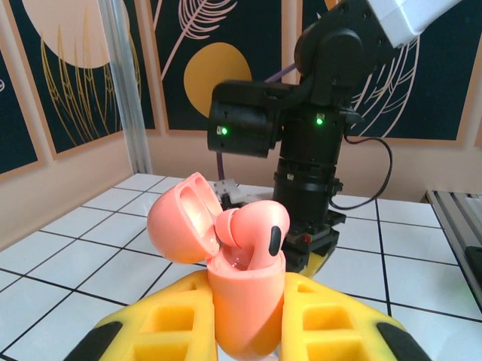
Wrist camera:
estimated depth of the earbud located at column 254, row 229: 8 cm
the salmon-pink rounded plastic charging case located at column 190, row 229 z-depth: 8 cm
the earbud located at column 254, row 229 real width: 2 cm
